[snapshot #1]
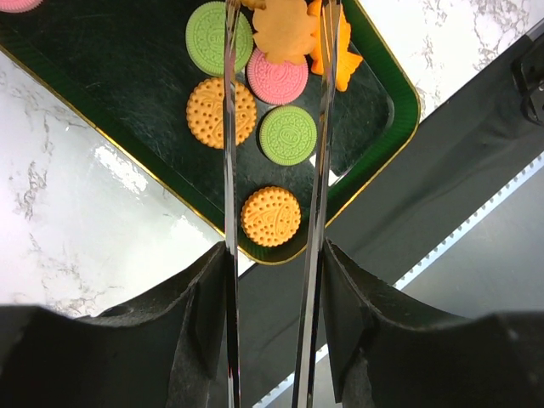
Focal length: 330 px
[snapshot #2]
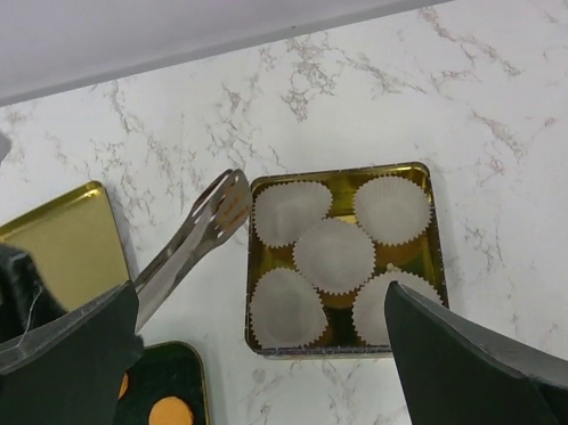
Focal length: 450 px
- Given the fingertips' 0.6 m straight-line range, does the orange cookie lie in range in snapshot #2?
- Yes
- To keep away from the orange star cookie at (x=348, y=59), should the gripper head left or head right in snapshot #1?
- Left
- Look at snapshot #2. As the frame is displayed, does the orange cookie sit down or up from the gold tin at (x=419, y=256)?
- Down
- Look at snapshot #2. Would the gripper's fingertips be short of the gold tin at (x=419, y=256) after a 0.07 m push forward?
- Yes
